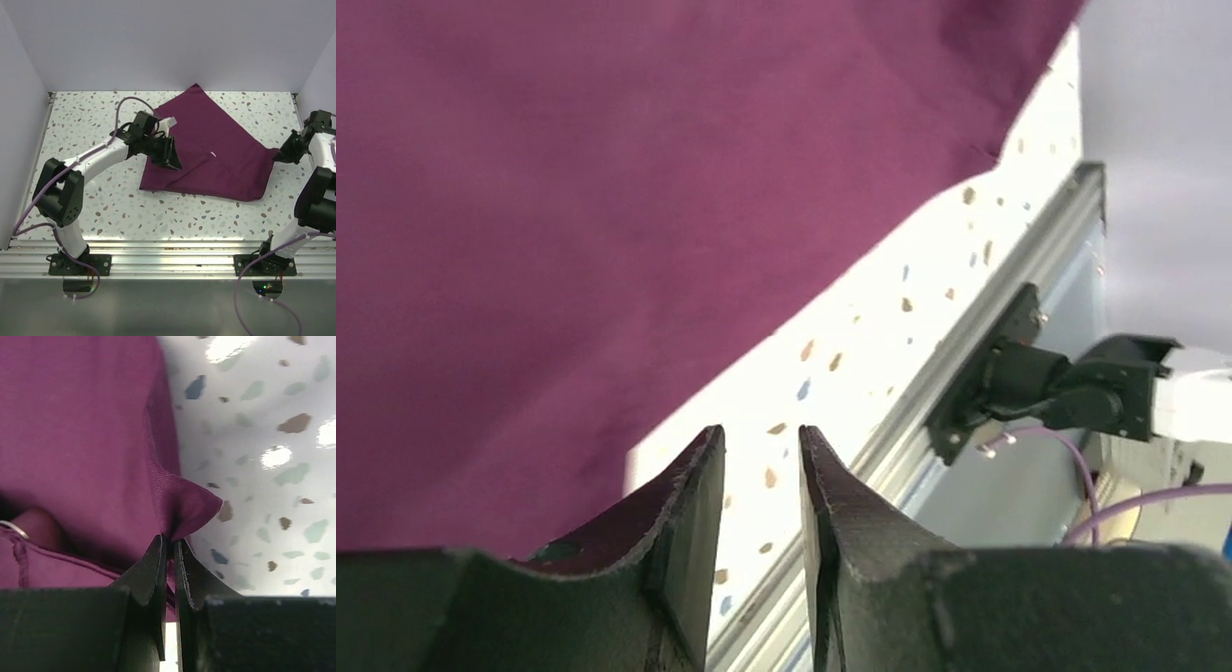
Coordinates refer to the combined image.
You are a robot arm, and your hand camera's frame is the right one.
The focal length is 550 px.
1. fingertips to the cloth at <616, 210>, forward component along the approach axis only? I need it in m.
~0.081 m
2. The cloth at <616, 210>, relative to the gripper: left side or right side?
left
